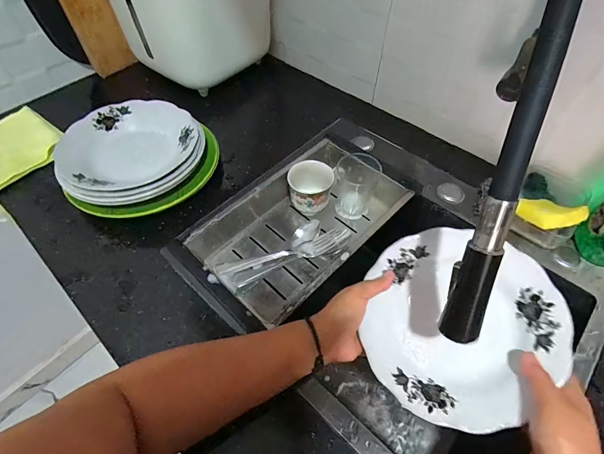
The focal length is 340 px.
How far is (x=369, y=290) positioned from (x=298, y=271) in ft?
0.53

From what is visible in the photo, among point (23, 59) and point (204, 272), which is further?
point (23, 59)

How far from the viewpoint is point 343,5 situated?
23.64 inches

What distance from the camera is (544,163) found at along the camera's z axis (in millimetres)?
540

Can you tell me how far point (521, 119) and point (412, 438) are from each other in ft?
1.67

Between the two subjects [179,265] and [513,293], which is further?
[179,265]

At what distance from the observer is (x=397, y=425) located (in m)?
0.55

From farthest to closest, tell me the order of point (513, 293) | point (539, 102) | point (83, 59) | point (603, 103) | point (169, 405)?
point (83, 59)
point (603, 103)
point (513, 293)
point (169, 405)
point (539, 102)

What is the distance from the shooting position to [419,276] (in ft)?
1.38

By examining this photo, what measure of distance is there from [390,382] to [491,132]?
45.6 centimetres

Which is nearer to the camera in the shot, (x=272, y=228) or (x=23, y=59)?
(x=272, y=228)

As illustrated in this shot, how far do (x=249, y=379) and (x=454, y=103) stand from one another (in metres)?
0.56

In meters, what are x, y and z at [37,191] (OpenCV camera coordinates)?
(-0.428, -0.058, 0.552)

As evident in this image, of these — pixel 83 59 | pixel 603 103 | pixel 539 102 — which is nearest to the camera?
pixel 539 102

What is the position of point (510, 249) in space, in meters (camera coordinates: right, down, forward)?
(0.237, 0.025, 0.386)

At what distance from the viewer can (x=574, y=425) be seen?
297 mm

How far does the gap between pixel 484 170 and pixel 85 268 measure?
661mm

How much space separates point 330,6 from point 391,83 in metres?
0.18

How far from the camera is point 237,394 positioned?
0.33 m

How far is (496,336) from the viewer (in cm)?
38.5

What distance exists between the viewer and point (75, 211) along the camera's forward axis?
529mm

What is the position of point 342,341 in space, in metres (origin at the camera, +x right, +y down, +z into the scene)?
(0.045, 0.127, 0.380)

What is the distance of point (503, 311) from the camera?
387 mm
